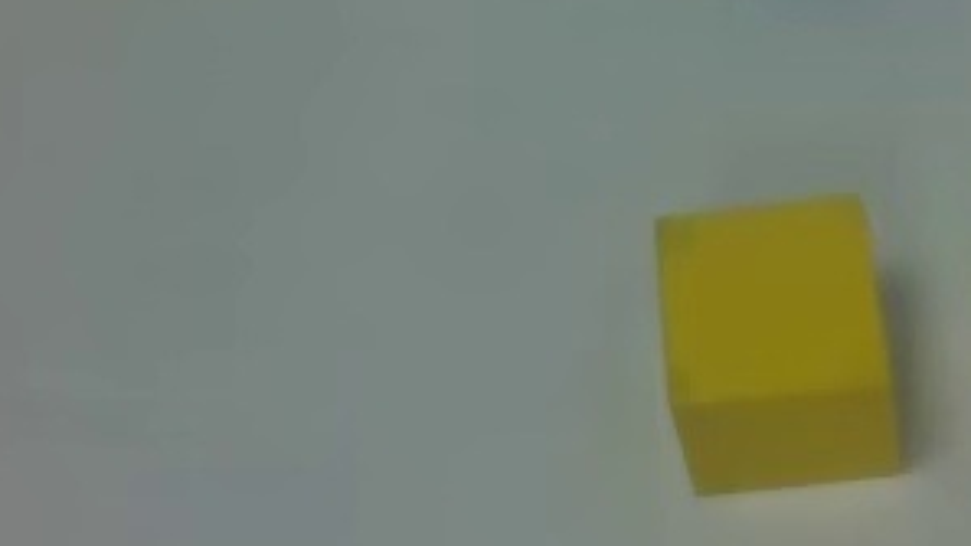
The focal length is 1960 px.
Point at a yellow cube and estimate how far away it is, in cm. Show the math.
Position in the image: (776, 335)
Endpoints: (758, 209), (793, 484)
Span in the image = √((793 − 758)² + (484 − 209)²) = 277 px
True span ≈ 5.0 cm
Distance from the camera = focal length × true span ÷ span in the image = 1960 × 5.0 ÷ 277 = 35.4 cm
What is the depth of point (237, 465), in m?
0.384
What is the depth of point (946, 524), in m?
0.353
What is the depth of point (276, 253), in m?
0.414
